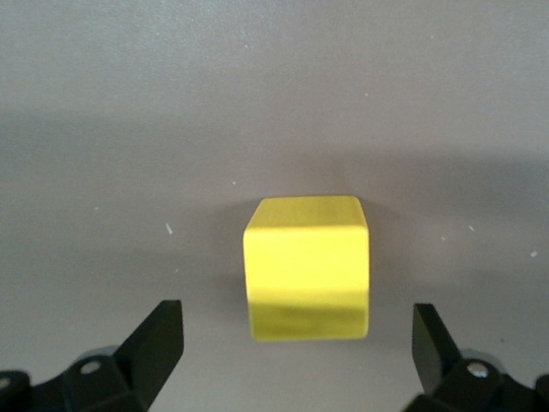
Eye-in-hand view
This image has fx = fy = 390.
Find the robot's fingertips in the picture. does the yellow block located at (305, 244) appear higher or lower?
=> Higher.
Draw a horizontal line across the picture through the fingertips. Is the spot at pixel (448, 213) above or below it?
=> Above.
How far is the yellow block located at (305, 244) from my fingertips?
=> Roughly 31mm.
